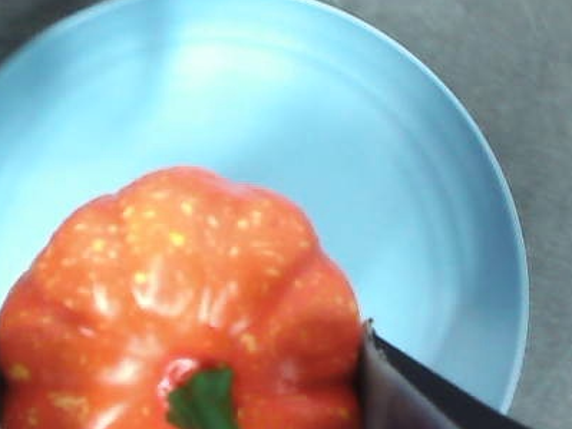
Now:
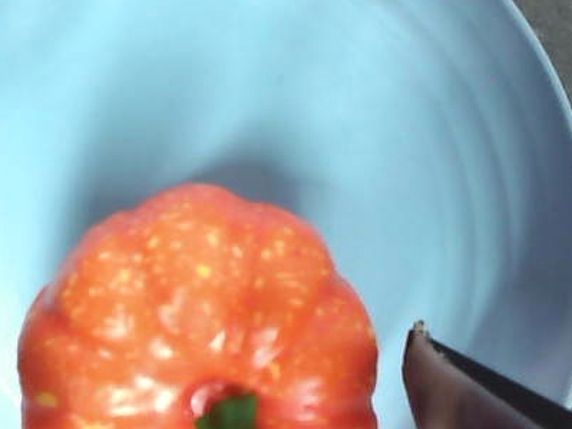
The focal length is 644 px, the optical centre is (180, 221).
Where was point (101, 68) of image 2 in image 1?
[163, 143]
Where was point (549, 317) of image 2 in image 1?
[496, 325]
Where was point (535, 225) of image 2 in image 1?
[481, 259]
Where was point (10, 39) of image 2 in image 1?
[99, 122]
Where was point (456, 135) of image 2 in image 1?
[422, 195]
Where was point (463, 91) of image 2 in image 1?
[426, 164]
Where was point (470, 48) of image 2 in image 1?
[430, 134]
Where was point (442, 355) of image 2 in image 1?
on the gripper
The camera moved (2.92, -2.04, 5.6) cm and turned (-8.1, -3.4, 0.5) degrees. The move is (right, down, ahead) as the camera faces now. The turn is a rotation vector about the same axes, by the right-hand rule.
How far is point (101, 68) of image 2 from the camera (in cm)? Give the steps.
Same point in image 1: (163, 143)
Lens distortion: small
Without the rotation = (163, 143) rotated by (8.1, 3.4, -0.5) degrees = (200, 48)
Disparity in x = 200 - 101 = 99 px
Pixels from centre = 200 - 180 = 20 px
Depth = (focal length × move right - pixels from centre × move ahead) / disparity = (644 × 2.92 - 20 × 5.6) / 99 = (1880.48 - 112) / 99 = 1768.48 / 99 = 17.9 cm
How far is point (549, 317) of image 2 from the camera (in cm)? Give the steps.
Same point in image 1: (496, 325)
Lens distortion: small
Without the rotation = (496, 325) rotated by (8.1, 3.4, -0.5) degrees = (541, 232)
Disparity in y = 232 - 317 = -85 px
Pixels from centre = 232 - 221 = 11 px
Depth = (focal length × move down - pixels from centre × move ahead) / disparity = (644 × (-2.04) - 11 × 5.6) / (-85) = (-1313.76 - 61.6) / (-85) = -1375.36 / (-85) = 16.2 cm
